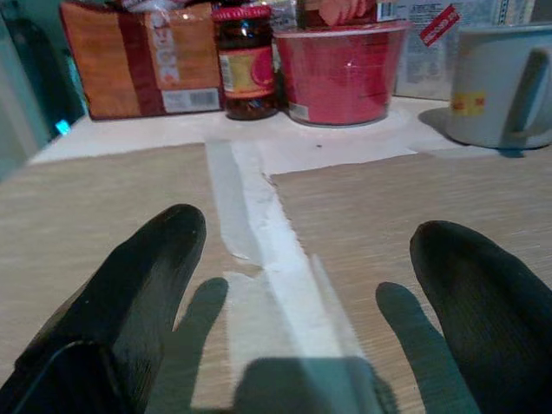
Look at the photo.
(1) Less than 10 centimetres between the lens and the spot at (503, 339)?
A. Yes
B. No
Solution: A. Yes
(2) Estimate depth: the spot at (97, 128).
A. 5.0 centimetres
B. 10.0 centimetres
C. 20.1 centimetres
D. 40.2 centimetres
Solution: D. 40.2 centimetres
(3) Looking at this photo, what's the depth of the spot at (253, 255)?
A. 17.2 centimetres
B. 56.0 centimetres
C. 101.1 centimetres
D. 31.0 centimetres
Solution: A. 17.2 centimetres
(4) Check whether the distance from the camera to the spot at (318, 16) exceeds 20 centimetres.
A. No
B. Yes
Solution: B. Yes
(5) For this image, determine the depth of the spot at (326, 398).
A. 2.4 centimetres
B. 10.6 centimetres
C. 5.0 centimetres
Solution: B. 10.6 centimetres
